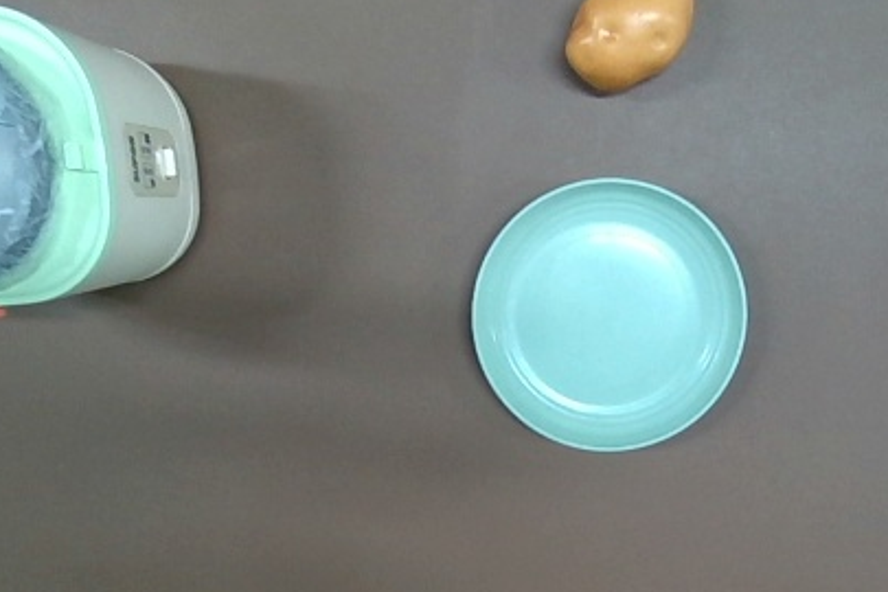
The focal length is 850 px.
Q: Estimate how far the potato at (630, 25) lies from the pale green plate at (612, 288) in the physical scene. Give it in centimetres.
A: Approx. 17.8 cm.
